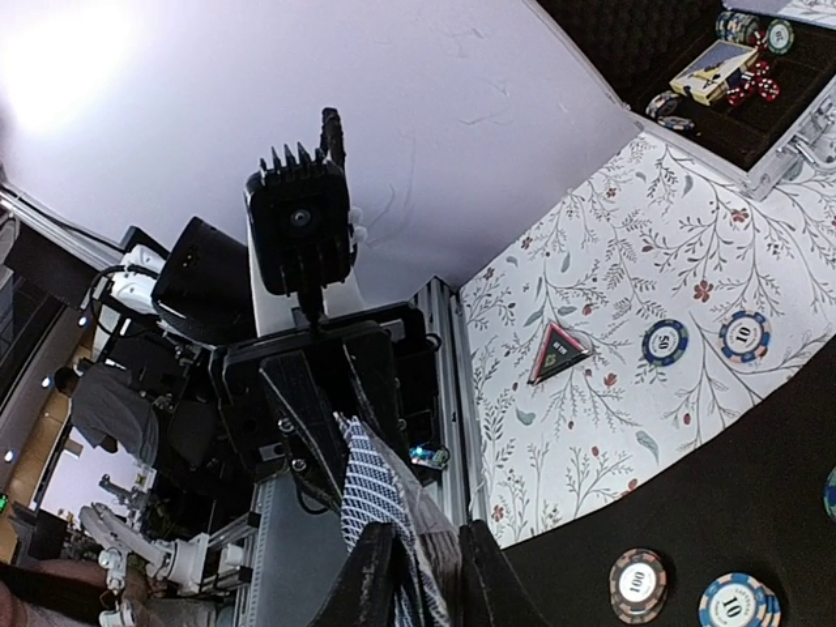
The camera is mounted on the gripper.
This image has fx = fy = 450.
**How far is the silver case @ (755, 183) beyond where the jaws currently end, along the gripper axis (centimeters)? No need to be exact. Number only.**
22

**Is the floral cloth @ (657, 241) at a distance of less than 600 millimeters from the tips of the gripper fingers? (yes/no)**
Yes.

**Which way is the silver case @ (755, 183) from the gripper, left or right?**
right

